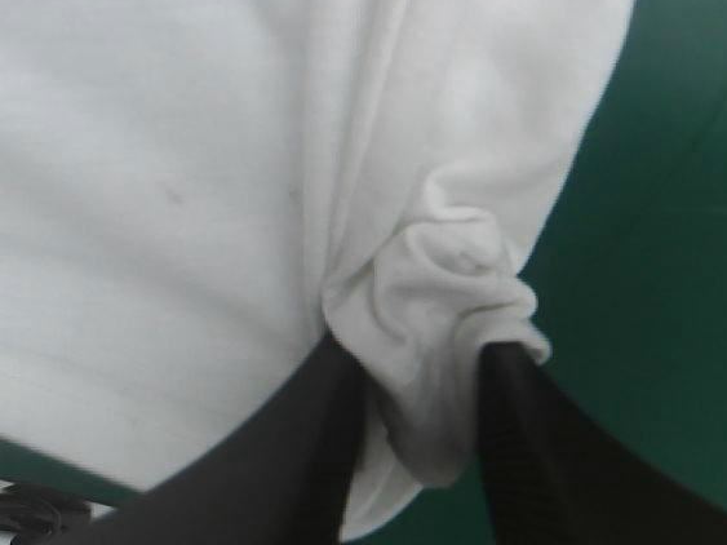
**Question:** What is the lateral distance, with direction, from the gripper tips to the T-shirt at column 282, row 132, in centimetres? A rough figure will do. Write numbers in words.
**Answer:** Left two centimetres

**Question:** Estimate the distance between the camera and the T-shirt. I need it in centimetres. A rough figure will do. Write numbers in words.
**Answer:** Eleven centimetres

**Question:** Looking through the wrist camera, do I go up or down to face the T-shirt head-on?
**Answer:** Up

